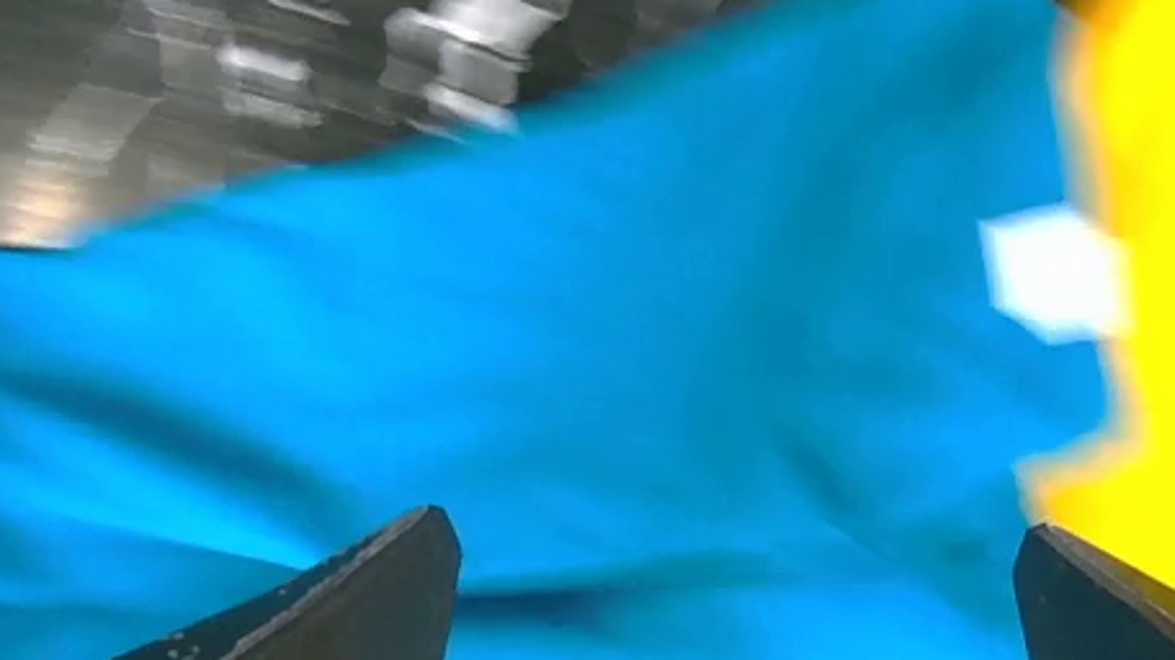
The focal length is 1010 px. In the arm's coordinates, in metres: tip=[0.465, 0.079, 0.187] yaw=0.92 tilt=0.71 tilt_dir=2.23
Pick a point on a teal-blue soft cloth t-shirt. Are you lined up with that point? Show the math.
Teal-blue soft cloth t-shirt: at (678, 336)
Going straight down, the gripper lands at: (610, 377)
Error right in the picture ≈ 0.021 m
Error up in the picture ≈ 0.012 m
Picture right, in the arm's axes = (cos(yaw), sin(yaw)) = (cos(0.92), sin(0.92)) = (0.606, 0.796)
Picture up, in the arm's axes = (-sin(yaw), cos(yaw)) = (-0.796, 0.606)
Move = error right * picture right + error up * picture up = 0.021 * (0.606, 0.796) + 0.012 * (-0.796, 0.606) = (0.003, 0.024) m
Goal = tip + move = (0.465, 0.079) + (0.003, 0.024) = (0.468, 0.103) m
Length of the move = sqrt(0.003^2 + 0.024^2) = 0.024 m
Lined up (within 0.02 m)? 0.024 >= 0.02, so no
